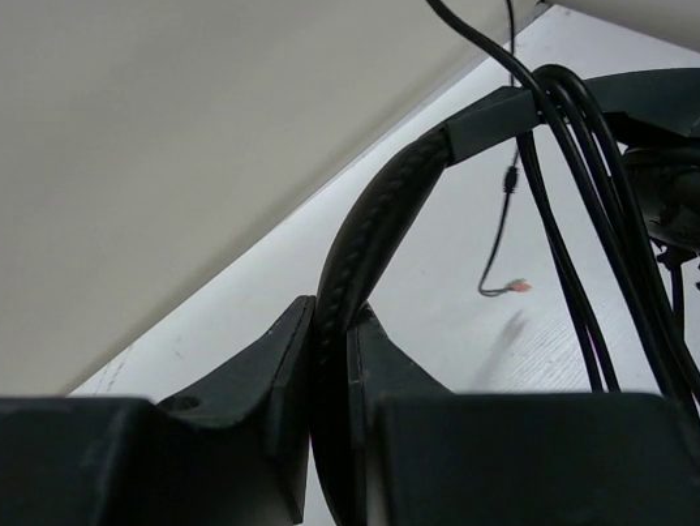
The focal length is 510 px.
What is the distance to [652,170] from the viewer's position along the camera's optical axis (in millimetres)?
129

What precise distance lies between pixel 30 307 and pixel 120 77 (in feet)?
0.92

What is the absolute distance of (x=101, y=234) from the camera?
1.909 feet

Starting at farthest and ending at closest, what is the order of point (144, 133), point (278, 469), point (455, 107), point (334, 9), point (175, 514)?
point (455, 107) → point (334, 9) → point (144, 133) → point (278, 469) → point (175, 514)

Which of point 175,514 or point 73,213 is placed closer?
point 175,514

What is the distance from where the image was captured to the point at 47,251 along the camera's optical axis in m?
0.55

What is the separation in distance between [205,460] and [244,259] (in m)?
0.69

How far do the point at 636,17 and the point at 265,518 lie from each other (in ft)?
3.07

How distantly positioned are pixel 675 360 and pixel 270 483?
106 mm

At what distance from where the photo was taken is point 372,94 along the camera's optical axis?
726 millimetres

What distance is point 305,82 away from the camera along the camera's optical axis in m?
0.64

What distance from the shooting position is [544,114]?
11.8 centimetres

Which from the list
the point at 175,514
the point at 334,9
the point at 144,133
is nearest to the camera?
the point at 175,514

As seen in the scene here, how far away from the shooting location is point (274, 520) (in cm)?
7.0

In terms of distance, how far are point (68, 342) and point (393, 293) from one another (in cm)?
40.7

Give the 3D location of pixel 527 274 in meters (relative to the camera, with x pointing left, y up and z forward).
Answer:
(-0.207, -0.014, 0.591)

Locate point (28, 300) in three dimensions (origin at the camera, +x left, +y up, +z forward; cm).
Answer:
(35.9, -4.2, 57.2)

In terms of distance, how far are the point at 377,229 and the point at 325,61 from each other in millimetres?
584

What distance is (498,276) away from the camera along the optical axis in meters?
0.60

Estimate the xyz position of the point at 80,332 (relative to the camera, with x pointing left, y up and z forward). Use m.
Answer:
(0.336, -0.086, 0.639)

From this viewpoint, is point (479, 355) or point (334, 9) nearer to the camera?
point (479, 355)

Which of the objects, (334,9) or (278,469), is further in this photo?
(334,9)

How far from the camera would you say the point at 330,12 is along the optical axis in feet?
1.99
